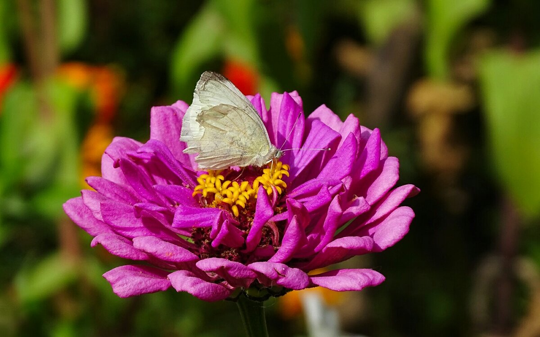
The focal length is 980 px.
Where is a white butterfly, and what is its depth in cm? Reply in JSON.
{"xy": [225, 127], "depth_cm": 24.3}
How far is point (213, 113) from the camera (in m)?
0.238
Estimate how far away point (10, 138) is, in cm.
31.8
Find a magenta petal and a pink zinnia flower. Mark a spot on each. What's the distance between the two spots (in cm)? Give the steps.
Magenta petal: pixel (380, 210), depth: about 22.2 cm
Pink zinnia flower: pixel (247, 207), depth: about 24.0 cm
Difference in the image plane: about 3.1 cm
Depth difference = 24.0 - 22.2 = 1.8 cm
Total distance = sqrt(difference in the image plane^2 + depth difference^2) = sqrt(3.1^2 + 1.8^2) = 3.6 cm
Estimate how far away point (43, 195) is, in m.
0.328
